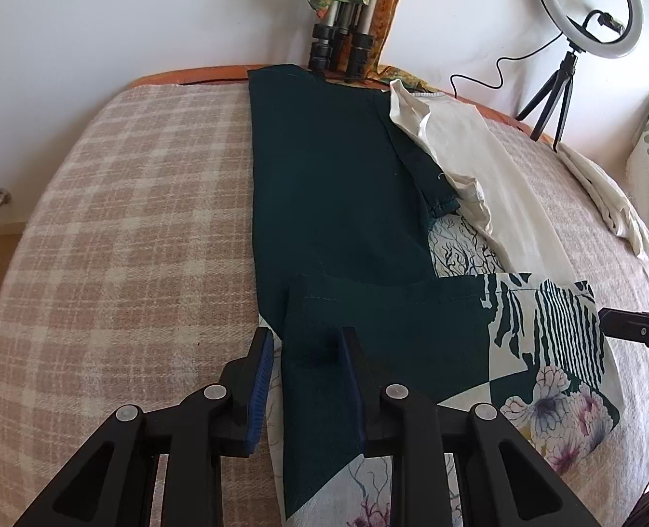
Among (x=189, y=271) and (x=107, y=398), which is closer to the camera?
(x=107, y=398)

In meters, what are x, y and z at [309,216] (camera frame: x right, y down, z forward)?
(-0.009, -0.028, 0.177)

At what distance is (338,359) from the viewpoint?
0.418ft

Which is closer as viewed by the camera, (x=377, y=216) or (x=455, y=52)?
(x=377, y=216)

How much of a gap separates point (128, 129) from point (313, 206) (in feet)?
0.673

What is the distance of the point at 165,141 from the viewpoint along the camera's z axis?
211mm

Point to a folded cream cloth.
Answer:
(611,199)

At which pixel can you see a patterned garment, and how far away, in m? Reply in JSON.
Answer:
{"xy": [341, 190], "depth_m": 0.195}

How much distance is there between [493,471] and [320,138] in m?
0.238

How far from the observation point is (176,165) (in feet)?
0.644

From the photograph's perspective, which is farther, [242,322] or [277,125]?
[277,125]

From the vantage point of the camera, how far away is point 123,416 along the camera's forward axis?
6.1cm

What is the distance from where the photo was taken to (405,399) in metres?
0.076

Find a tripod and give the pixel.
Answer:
(566,71)

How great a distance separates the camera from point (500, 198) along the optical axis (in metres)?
0.238

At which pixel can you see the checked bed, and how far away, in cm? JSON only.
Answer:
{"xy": [128, 209], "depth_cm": 16.6}

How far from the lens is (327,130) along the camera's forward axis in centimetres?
23.7

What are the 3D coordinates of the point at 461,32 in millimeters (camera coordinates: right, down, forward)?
(223, -359, 323)

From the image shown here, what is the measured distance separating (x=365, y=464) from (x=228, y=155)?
0.219 metres

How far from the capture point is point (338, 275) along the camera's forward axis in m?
0.157

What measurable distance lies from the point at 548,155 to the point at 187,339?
1.852 feet
